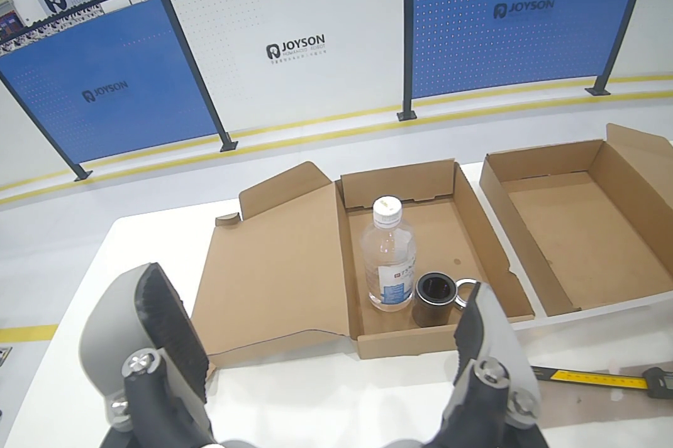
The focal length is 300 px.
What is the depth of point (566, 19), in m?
1.82
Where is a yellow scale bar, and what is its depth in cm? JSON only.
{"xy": [575, 377], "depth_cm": 34.1}
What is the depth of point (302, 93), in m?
2.27
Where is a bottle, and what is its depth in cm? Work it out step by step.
Location: (389, 241)
Opposite edges: (364, 258), (415, 249)
Apparent span = √((415 - 364)² + (258 - 249)²) = 52 px
Real span ≈ 6.1 cm
Distance from the camera = focal length · real span / apparent span = 300 · 6.1 / 52 = 35.2 cm
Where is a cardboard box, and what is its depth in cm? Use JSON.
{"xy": [282, 283], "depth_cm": 46.1}
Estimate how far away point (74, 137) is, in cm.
253.9
